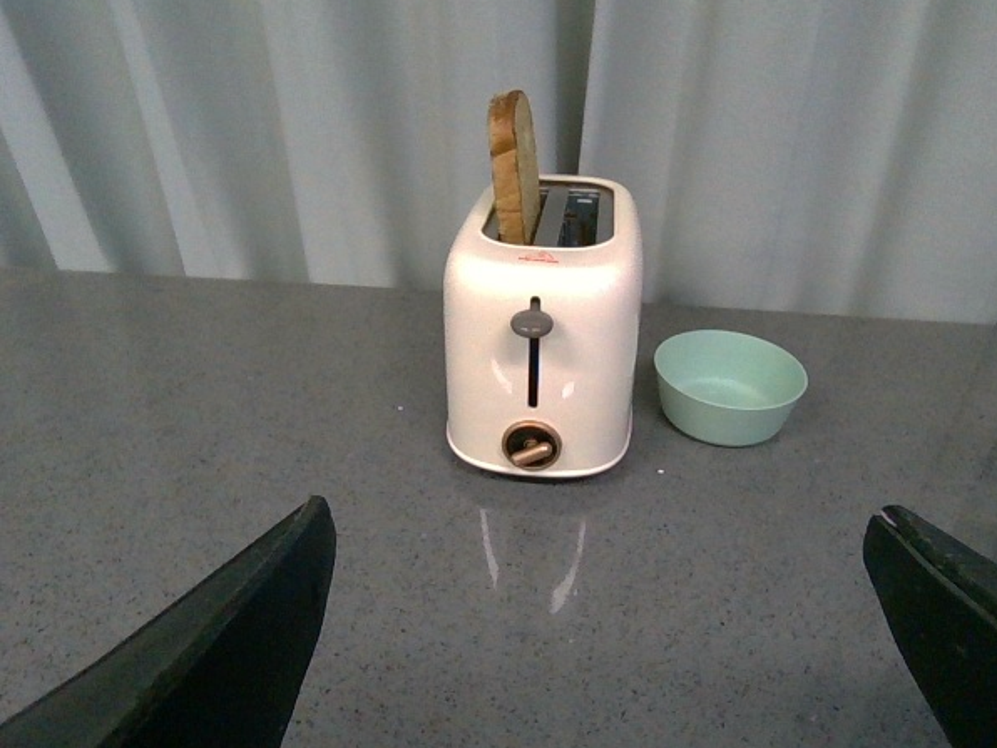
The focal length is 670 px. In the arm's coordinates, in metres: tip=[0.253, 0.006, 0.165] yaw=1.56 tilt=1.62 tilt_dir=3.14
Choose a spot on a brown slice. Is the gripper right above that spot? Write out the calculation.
Brown slice: at (514, 166)
Spot straight below the gripper: below the picture
Gap right in the picture ~ -0.022 m
Gap up in the picture ~ 0.367 m
Picture right, in the arm's axes = (cos(yaw), sin(yaw)) = (cos(1.56), sin(1.56)) = (0.011, 1.000)
Picture up, in the arm's axes = (-sin(yaw), cos(yaw)) = (-1.000, 0.011)
Move = gap right * picture right + gap up * picture up = -0.022 * (0.011, 1.000) + 0.367 * (-1.000, 0.011) = (-0.367, -0.018) m
Target = tip + move = (0.253, 0.006) + (-0.367, -0.018) = (-0.114, -0.012) m
Length of the move = sqrt((-0.367)**2 + (-0.018)**2) = 0.367 m
Lined up (within 0.02 m)? 0.367 >= 0.02, so no
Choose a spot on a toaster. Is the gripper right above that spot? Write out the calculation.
Toaster: at (541, 317)
Spot straight below the gripper: below the picture
Gap right in the picture ~ -0.003 m
Gap up in the picture ~ 0.273 m
Picture right, in the arm's axes = (cos(yaw), sin(yaw)) = (cos(1.56), sin(1.56)) = (0.011, 1.000)
Picture up, in the arm's axes = (-sin(yaw), cos(yaw)) = (-1.000, 0.011)
Move = gap right * picture right + gap up * picture up = -0.003 * (0.011, 1.000) + 0.273 * (-1.000, 0.011) = (-0.273, 0.000) m
Target = tip + move = (0.253, 0.006) + (-0.273, 0.000) = (-0.020, 0.006) m
Length of the move = sqrt((-0.273)**2 + 0.000**2) = 0.273 m
Lined up (within 0.02 m)? 0.273 >= 0.02, so no
